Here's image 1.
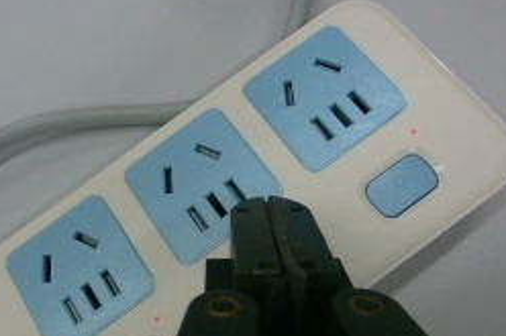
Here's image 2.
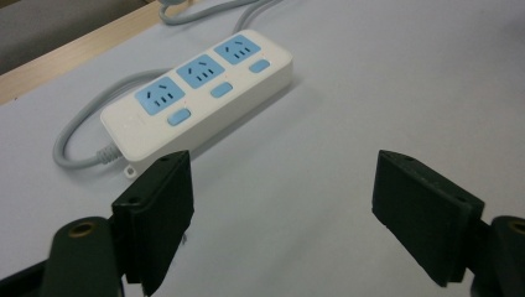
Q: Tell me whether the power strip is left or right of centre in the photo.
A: Left.
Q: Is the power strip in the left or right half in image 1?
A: Right.
